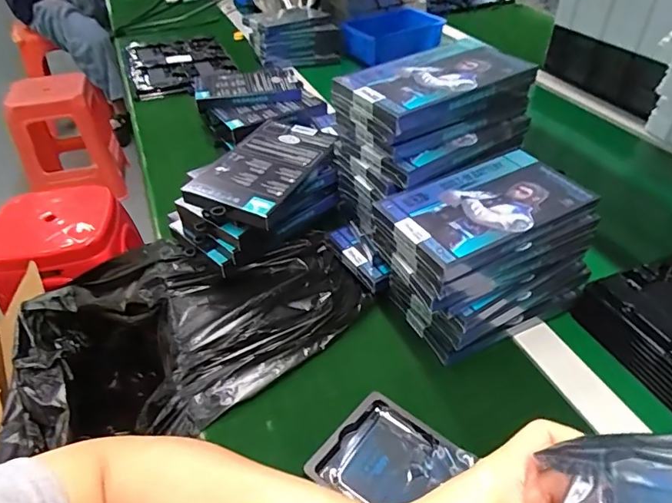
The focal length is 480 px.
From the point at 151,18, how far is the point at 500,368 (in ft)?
3.910

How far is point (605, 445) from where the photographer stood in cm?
24.4

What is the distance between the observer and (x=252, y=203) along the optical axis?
441 millimetres

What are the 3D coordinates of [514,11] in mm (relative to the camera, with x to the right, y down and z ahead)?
(472, -632, 1291)

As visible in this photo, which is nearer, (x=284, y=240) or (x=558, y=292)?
(x=558, y=292)

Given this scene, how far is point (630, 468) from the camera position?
0.774 feet

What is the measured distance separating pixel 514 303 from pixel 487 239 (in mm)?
96

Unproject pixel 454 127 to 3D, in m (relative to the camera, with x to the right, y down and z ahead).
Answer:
(0.109, -0.113, 0.443)

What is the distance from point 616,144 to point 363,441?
2.925 feet

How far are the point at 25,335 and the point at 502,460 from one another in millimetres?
803

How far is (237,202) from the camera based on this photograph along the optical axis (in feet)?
1.461

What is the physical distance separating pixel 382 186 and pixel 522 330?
19.7 cm

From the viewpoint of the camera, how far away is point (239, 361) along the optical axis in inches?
16.98

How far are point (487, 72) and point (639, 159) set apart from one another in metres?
0.524

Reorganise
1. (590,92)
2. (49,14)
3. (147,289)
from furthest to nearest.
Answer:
(49,14) > (590,92) > (147,289)

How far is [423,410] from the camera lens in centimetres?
43.6

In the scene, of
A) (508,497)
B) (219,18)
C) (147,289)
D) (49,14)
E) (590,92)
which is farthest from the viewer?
(49,14)

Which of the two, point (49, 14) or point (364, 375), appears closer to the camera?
point (364, 375)

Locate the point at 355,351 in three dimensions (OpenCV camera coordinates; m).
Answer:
(0.019, 0.096, 0.453)

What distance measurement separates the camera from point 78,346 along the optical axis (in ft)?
2.599

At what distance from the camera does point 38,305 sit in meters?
0.763

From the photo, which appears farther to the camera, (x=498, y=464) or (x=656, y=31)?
(x=656, y=31)

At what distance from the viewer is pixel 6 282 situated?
1079mm
